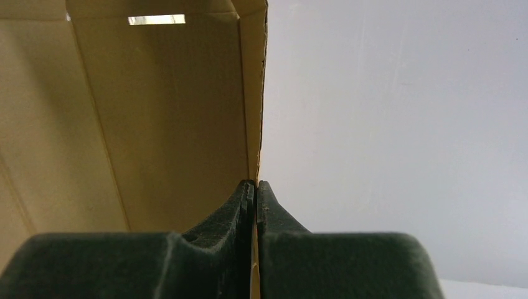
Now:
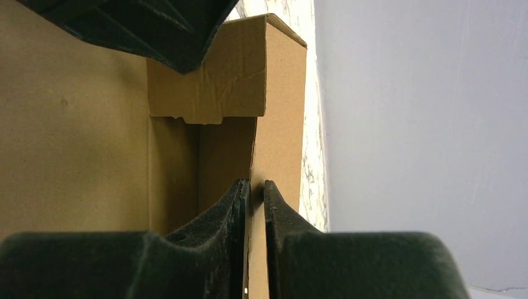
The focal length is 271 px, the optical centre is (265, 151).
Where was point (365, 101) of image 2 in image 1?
[278, 113]
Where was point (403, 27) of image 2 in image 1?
[310, 48]
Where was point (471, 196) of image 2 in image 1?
[366, 197]
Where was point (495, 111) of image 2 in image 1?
[383, 126]
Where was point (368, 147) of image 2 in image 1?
[281, 157]
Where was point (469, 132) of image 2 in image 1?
[364, 143]
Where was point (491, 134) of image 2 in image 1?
[380, 146]
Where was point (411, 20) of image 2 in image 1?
[317, 42]
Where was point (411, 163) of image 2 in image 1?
[318, 170]
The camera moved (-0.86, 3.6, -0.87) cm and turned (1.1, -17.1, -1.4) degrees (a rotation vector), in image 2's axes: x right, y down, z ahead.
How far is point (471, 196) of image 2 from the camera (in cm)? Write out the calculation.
Match in image 1: (366, 197)
Lens distortion: small
With the camera's turn undone = (366, 197) rotated by (-1.1, 17.1, 1.4) degrees = (472, 215)
Shift in y = 215 - 196 = 19 px
Pixels from centre = 215 - 151 = 64 px
Depth = (focal length * move down - pixels from centre * move ahead) / shift = (271 * 3.6 - 64 * (-0.87)) / 19 = (975.6 - (-55.68)) / 19 = 1031.28 / 19 = 54.3 cm
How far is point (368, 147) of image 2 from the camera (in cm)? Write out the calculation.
Match in image 1: (281, 157)
Lens distortion: small
With the camera's turn undone = (281, 157) rotated by (-1.1, 17.1, 1.4) degrees = (366, 164)
Shift in y = 164 - 147 = 17 px
Pixels from centre = 164 - 151 = 13 px
Depth = (focal length * move down - pixels from centre * move ahead) / shift = (271 * 3.6 - 13 * (-0.87)) / 17 = (975.6 - (-11.31)) / 17 = 986.91 / 17 = 58.1 cm
